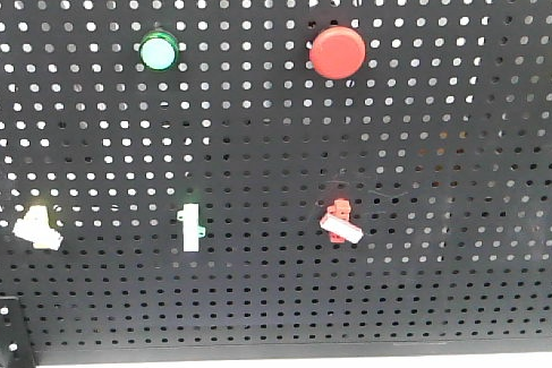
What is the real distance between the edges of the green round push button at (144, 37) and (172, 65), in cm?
2.8
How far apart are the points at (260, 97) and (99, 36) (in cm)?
12.6
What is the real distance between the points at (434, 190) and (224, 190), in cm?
17.8
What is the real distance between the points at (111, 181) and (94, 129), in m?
0.048
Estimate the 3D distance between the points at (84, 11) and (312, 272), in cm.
29.7
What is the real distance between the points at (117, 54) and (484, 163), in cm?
31.1
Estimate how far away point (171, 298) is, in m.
0.517
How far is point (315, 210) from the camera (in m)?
0.474
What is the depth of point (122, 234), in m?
0.480
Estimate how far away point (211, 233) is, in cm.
48.1
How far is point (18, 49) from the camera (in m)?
0.407
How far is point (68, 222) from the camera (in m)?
0.476
